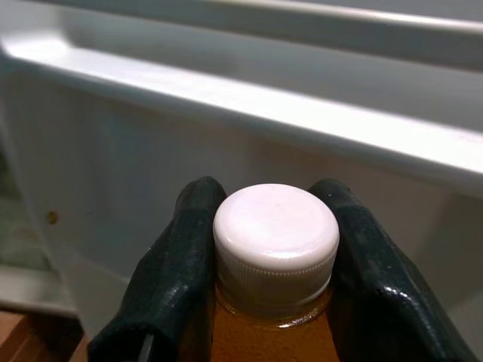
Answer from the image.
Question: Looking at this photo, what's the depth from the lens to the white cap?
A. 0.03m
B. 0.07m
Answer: B

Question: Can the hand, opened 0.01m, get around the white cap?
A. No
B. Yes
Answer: A

